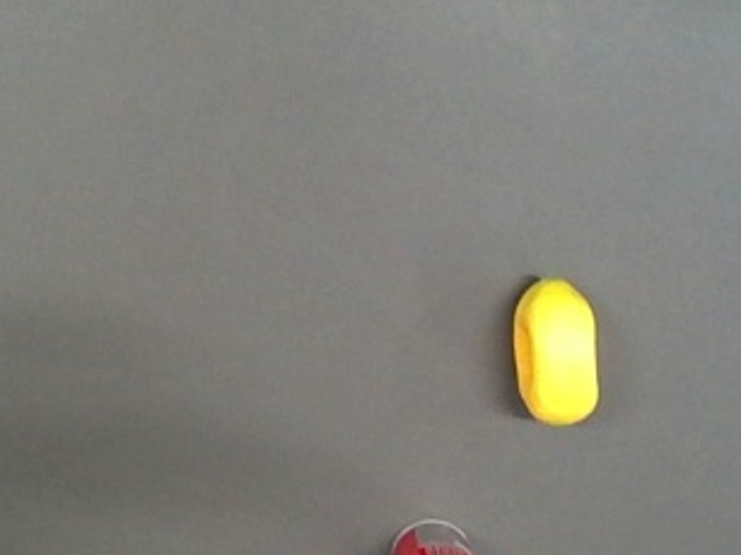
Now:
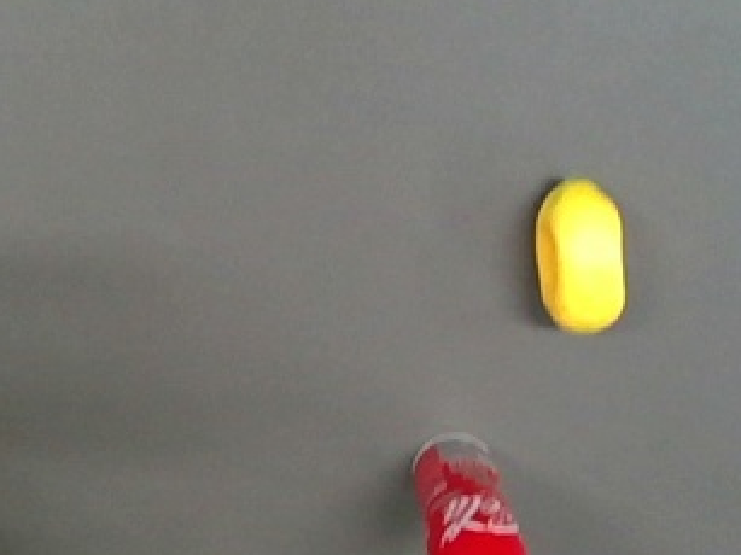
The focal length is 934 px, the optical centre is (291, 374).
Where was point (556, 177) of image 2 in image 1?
[533, 275]
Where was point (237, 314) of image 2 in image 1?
[224, 397]
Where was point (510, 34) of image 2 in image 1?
[490, 141]
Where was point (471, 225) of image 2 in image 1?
[452, 319]
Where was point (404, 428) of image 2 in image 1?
[383, 512]
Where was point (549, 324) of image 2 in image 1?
[525, 416]
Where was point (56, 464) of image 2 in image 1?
[41, 538]
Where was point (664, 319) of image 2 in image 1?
[638, 414]
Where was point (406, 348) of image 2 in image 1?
[387, 435]
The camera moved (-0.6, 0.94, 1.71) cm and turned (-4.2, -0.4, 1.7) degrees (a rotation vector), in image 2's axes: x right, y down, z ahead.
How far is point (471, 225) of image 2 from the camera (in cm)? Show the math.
Same point in image 1: (452, 319)
Lens distortion: small
With the camera's turn undone = (452, 319) rotated by (4.2, 0.4, -1.7) degrees = (457, 245)
Parallax in y = 245 - 225 = 20 px
Pixels from centre = 245 - 374 = -129 px
Depth = (focal length · move down - pixels from centre · move ahead) / parallax = (934 · 0.94 - (-129) · 1.71) / 20 = (877.96 - (-220.59)) / 20 = 1098.55 / 20 = 54.9 cm
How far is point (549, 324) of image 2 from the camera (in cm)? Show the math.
Same point in image 1: (525, 416)
Lens distortion: small
With the camera's turn undone = (525, 416) rotated by (4.2, 0.4, -1.7) degrees = (532, 340)
Parallax in x = 532 - 549 = -17 px
Pixels from centre = 532 - 291 = 241 px
Depth = (focal length · move right - pixels from centre · move ahead) / parallax = (934 · (-0.6) - 241 · 1.71) / (-17) = (-560.4 - 412.11) / (-17) = -972.51 / (-17) = 57.2 cm
